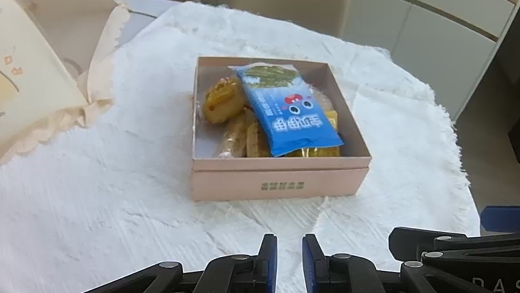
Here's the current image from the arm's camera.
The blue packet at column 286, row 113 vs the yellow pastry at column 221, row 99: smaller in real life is the yellow pastry.
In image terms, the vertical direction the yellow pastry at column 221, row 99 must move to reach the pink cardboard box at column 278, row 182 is down.
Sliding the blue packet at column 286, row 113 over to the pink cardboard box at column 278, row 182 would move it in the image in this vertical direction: down.
